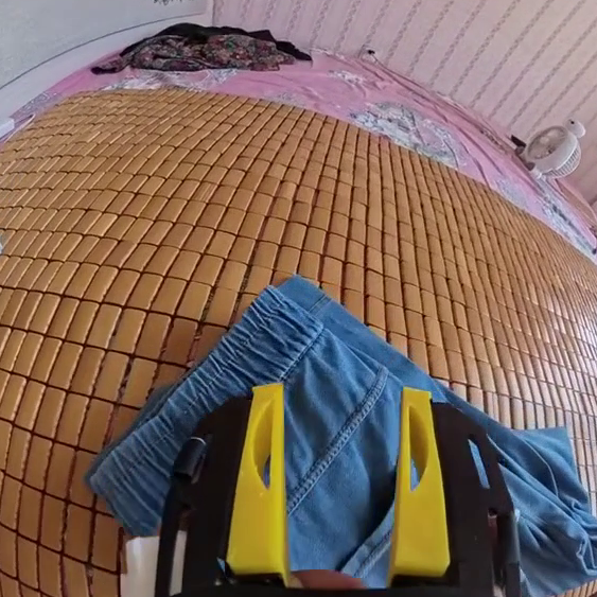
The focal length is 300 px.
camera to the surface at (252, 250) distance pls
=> Roughly 0.302 m.
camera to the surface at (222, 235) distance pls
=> Roughly 0.304 m.
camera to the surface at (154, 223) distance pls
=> Roughly 0.301 m.
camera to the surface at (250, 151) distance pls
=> Roughly 0.425 m.
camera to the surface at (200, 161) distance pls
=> Roughly 0.384 m.
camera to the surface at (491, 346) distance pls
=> Roughly 0.308 m.
